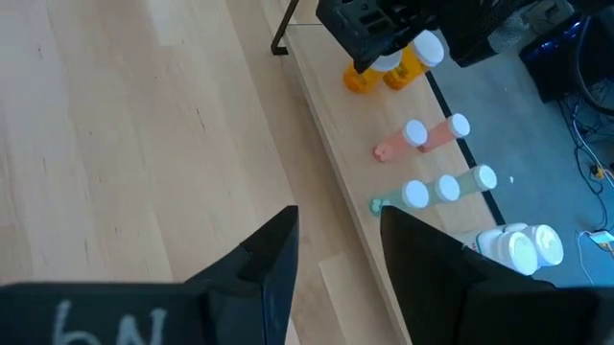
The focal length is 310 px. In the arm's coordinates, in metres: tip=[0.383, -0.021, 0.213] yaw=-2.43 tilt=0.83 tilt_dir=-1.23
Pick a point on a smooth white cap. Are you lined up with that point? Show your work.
Smooth white cap: pixel (414, 188)
Where the gripper would land if lowered vertically: (230, 275)
Error right in the image ≈ 0.143 m
Error up in the image ≈ 0.073 m
Image right, in the arm's axes = (cos(yaw), sin(yaw)) = (cos(-2.43), sin(-2.43)) = (-0.757, -0.653)
Image up, in the arm's axes = (-sin(yaw), cos(yaw)) = (0.653, -0.757)
Move = error right * image right + error up * image up = 0.143 * (-0.757, -0.653) + 0.073 * (0.653, -0.757) = (-0.061, -0.149) m
Goal = tip + move = (0.383, -0.021) + (-0.061, -0.149) = (0.322, -0.170) m
Distance to move = sqrt((-0.061)^2 + (-0.149)^2) = 0.161 m
Lined up (within 0.02 m)? 0.161 >= 0.02, so no
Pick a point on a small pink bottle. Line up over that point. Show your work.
Small pink bottle: pixel (410, 135)
Where the gripper would land if lowered vertically: (230, 275)
Error right in the image ≈ 0.146 m
Error up in the image ≈ 0.128 m
Image right, in the arm's axes = (cos(yaw), sin(yaw)) = (cos(-2.43), sin(-2.43)) = (-0.757, -0.653)
Image up, in the arm's axes = (-sin(yaw), cos(yaw)) = (0.653, -0.757)
Move = error right * image right + error up * image up = 0.146 * (-0.757, -0.653) + 0.128 * (0.653, -0.757) = (-0.027, -0.192) m
Goal = tip + move = (0.383, -0.021) + (-0.027, -0.192) = (0.356, -0.213) m
Distance to move = sqrt((-0.027)^2 + (-0.192)^2) = 0.194 m
Lined up already (within 0.02 m)? 0.194 >= 0.02, so no
